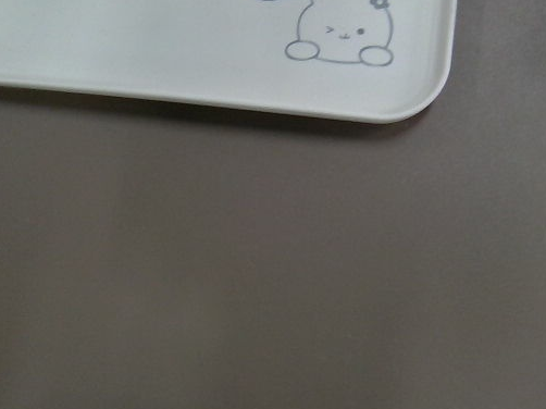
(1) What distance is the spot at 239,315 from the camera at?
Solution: 0.266 m
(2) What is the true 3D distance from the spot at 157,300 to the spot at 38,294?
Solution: 0.070 m
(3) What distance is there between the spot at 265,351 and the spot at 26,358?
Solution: 0.135 m
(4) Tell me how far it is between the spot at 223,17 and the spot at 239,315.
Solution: 0.173 m
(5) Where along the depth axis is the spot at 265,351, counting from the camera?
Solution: 0.260 m
